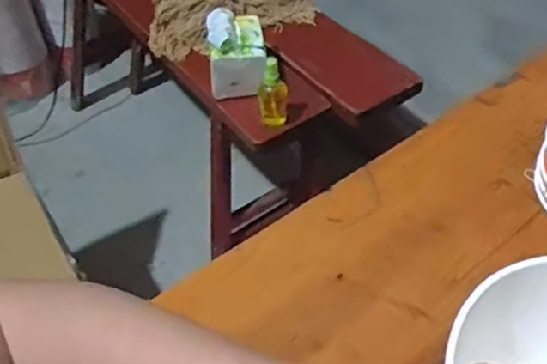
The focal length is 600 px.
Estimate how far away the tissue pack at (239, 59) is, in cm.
104.8
